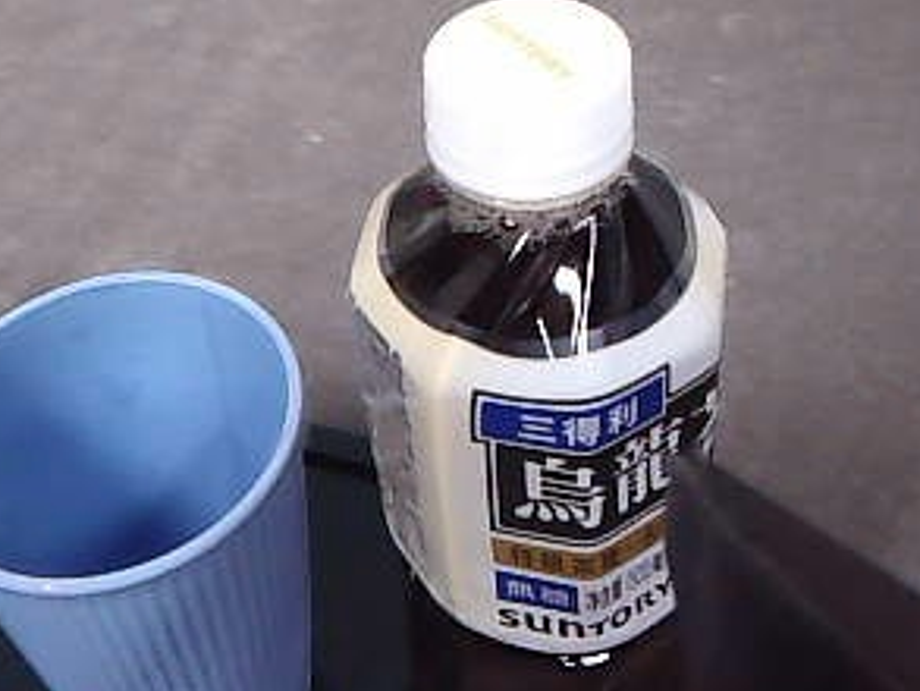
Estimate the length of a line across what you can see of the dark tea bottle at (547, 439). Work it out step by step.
Real span: about 5.6 cm
Edges: (372, 439), (711, 439)
Span in pixels = 711 - 372 = 339 px
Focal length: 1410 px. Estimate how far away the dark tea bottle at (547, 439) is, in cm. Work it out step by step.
Distance = focal length * real span / span in pixels = 1410 * 5.6 / 339 = 23.3 cm
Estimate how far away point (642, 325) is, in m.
0.21
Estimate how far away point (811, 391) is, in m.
0.41
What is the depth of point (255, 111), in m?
0.53
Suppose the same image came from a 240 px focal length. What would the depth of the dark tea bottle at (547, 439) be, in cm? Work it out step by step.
Distance = focal length * real span / span in pixels = 240 * 5.6 / 339 = 4.0 cm
